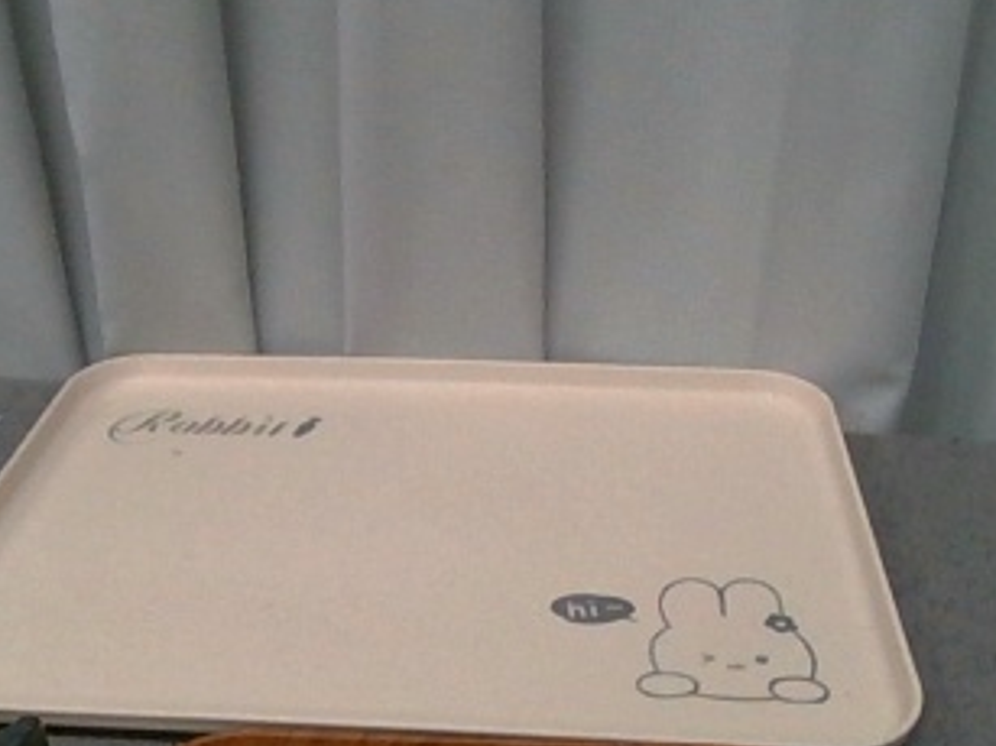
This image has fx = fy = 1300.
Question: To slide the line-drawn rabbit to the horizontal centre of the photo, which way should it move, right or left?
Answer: left

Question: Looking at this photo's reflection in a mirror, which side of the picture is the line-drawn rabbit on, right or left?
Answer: left

